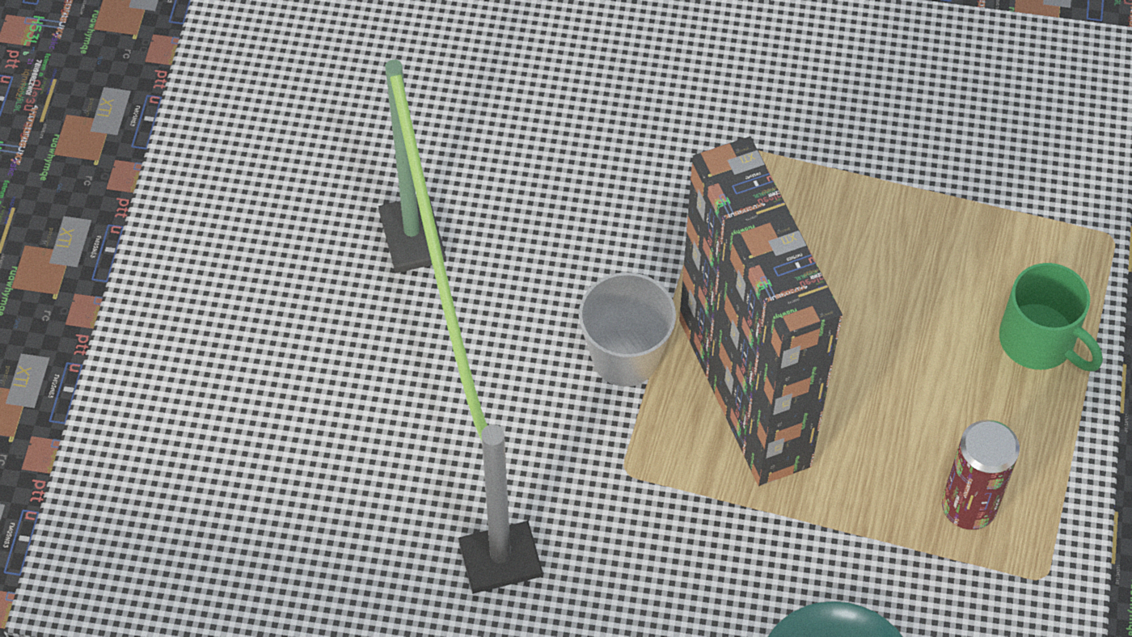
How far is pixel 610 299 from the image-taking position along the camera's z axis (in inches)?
91.75

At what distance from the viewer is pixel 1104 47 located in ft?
8.340

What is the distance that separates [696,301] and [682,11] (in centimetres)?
41.8

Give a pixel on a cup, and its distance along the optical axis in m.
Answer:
[627, 326], 2.368 m

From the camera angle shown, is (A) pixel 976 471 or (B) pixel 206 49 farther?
(B) pixel 206 49

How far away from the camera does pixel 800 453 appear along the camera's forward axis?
2263mm

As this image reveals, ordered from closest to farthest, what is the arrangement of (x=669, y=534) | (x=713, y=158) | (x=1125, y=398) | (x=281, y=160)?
(x=713, y=158) < (x=669, y=534) < (x=281, y=160) < (x=1125, y=398)

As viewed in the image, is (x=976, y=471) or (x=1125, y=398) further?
(x=1125, y=398)

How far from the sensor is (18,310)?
11.038 ft

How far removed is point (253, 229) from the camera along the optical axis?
7.984 ft

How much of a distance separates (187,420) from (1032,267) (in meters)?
0.827

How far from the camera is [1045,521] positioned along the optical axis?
7.464 ft

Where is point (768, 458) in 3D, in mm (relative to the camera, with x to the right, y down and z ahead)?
(189, 131, 2245)

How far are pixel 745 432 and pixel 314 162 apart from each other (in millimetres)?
544

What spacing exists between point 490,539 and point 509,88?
1.783 ft

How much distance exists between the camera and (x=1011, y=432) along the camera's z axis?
2172 millimetres

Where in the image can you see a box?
(757,310)

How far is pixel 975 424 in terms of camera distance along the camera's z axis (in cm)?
217.6

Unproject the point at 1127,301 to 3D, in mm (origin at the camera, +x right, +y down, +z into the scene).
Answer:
(785, -24, 3370)
